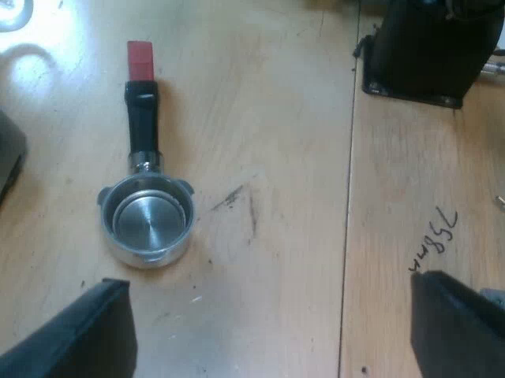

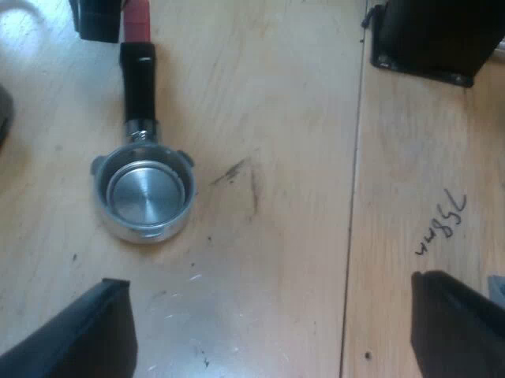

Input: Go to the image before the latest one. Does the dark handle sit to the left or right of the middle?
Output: Left
